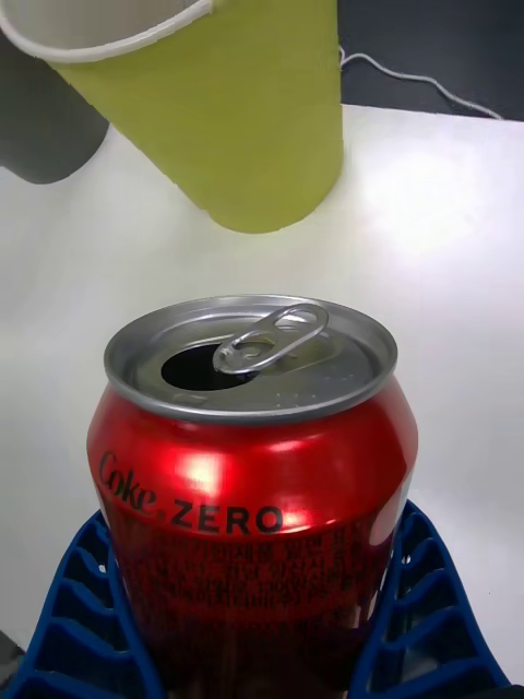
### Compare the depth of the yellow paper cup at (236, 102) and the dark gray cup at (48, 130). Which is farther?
the dark gray cup

